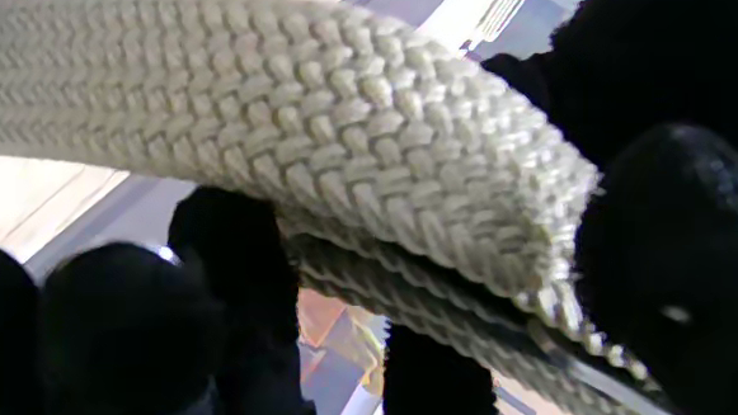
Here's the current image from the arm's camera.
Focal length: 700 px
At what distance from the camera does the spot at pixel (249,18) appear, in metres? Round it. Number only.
0.10
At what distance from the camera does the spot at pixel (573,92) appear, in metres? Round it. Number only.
0.21
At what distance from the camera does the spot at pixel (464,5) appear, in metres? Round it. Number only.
0.98
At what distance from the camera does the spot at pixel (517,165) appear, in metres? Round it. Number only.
0.10
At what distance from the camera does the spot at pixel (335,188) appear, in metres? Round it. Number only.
0.10
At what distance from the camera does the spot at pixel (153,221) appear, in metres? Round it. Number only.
0.53
